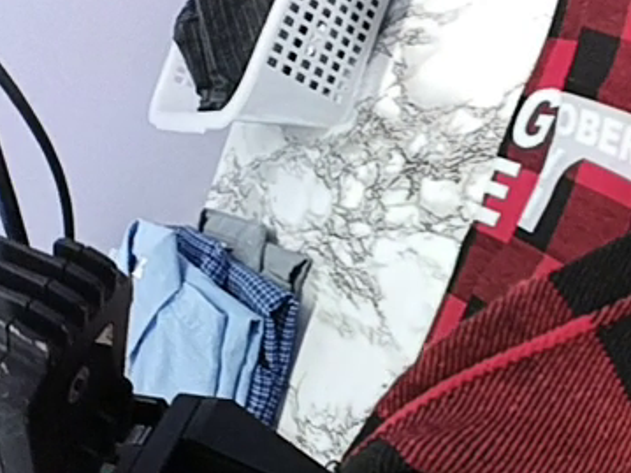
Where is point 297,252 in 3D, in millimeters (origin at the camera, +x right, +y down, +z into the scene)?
(-14, 13, 482)

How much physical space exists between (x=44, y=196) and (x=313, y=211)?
0.348 meters

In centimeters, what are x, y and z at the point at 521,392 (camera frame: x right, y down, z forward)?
(3.1, 2.4, 8.6)

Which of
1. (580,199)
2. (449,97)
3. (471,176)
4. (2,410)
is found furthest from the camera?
(449,97)

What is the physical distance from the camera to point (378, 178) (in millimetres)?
418

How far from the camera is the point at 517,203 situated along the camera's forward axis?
292mm

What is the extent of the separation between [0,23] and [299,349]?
0.494 metres

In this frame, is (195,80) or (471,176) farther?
(195,80)

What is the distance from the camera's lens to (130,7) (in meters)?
0.666

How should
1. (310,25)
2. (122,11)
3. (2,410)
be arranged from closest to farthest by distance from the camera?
(2,410), (310,25), (122,11)

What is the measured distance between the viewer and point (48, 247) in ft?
2.128

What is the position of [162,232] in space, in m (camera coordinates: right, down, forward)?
(-0.140, -0.004, 0.545)

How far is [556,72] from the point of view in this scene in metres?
0.293

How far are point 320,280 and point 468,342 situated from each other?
0.355 meters

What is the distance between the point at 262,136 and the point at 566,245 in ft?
1.321

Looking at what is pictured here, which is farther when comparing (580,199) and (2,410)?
(580,199)

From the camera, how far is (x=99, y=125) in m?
0.667

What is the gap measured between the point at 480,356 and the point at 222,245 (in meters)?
0.431

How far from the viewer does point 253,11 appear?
0.587m

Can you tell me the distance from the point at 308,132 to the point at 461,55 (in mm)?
182

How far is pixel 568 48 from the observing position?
0.950 feet

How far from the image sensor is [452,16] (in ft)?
1.309

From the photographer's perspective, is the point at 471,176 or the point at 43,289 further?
the point at 471,176
